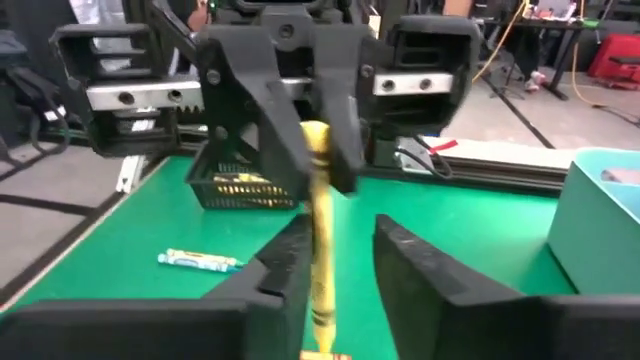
the yellow crayon at (315, 140) depth (from camera) (inches) ... 4.0
the yellow crayon at (315, 140) lateral displacement from the gripper axis (inches) ... 0.4 left
Up or down in image to aim the fingers at the yellow crayon at (315, 140) ... up
